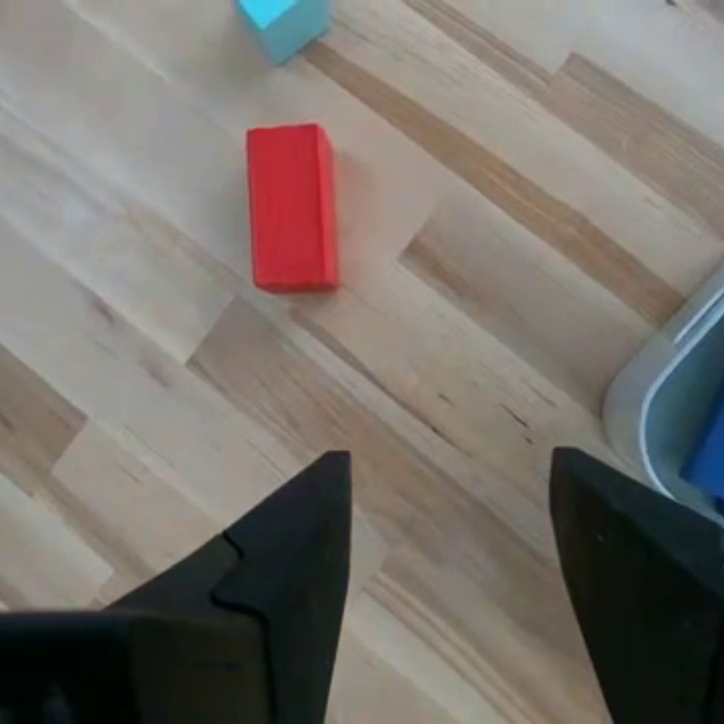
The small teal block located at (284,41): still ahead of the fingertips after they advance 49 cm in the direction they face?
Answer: Nope.
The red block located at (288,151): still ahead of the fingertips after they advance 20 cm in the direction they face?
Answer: Nope.
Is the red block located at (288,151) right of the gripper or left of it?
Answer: Left.
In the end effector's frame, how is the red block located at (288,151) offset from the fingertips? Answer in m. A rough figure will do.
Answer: Left by 0.05 m / up by 0.04 m / forward by 0.16 m.
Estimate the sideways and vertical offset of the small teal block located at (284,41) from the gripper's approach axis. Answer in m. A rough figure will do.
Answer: Left by 0.06 m / up by 0.09 m.
